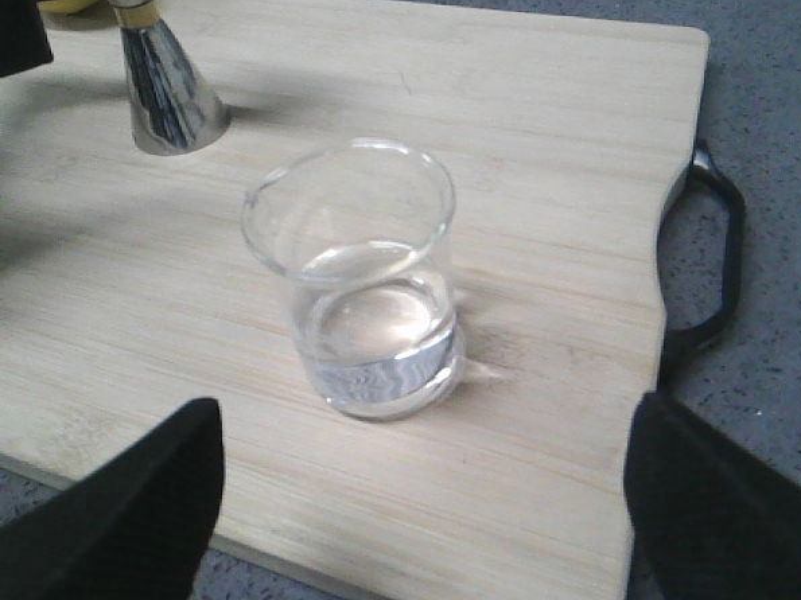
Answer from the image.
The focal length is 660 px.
The move that takes the tool tip to the jigger at (178, 115), in its own frame, is 0.101m to the left, 0.033m up and 0.172m forward.
